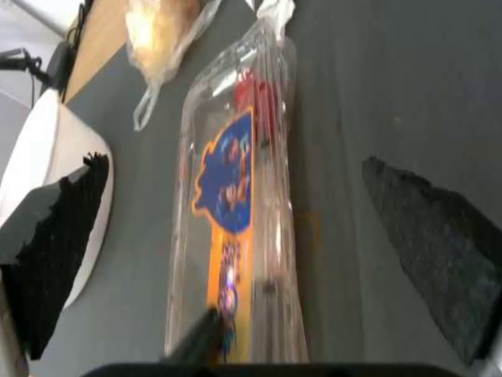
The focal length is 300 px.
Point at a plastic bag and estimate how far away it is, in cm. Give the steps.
Position in the image: (159, 12)
Edge pixels: (125, 17), (183, 54)
Apparent size = sqrt((183 - 125)^2 + (54 - 17)^2) = 69 px
Physical size: about 7.6 cm
Distance = focal length * physical size / apparent size = 300 * 7.6 / 69 = 33.0 cm
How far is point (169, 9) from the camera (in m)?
0.326
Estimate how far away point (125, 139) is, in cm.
40.1
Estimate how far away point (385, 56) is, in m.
0.187
